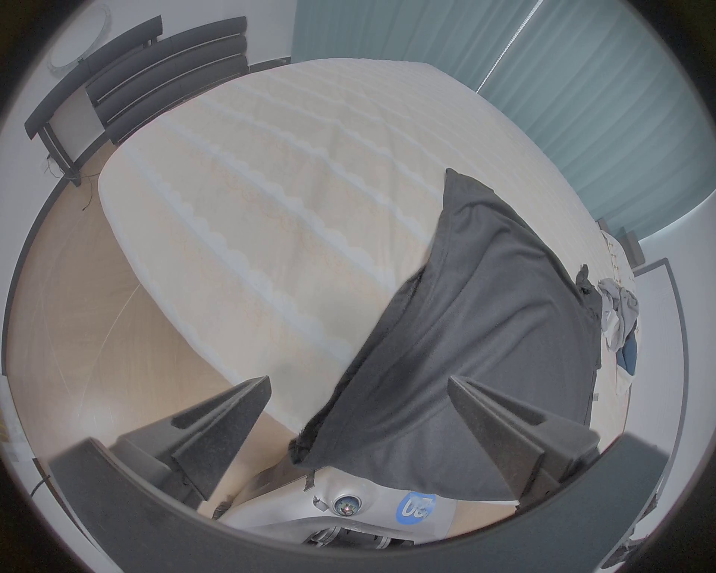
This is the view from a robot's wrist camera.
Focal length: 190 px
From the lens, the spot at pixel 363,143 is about 0.227 metres away.
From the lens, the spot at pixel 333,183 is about 0.193 metres away.
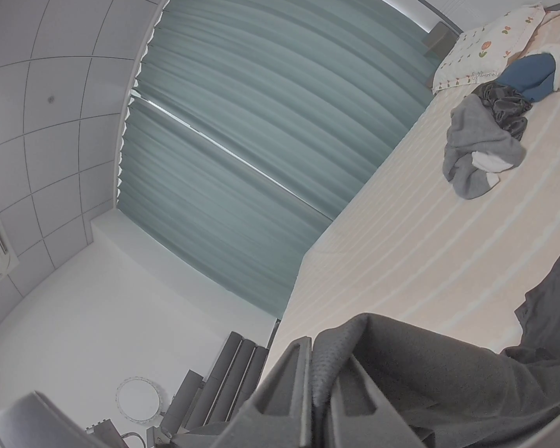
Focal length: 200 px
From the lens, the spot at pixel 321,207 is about 1.744 metres away.
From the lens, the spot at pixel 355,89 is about 1.255 metres away.
